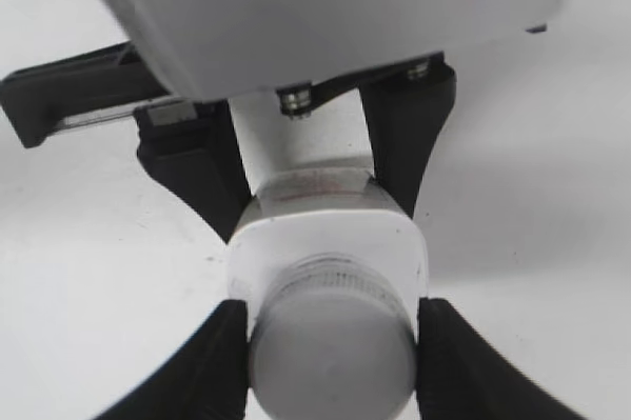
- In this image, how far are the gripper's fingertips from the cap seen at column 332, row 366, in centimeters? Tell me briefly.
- Distance is 1.0 centimetres.
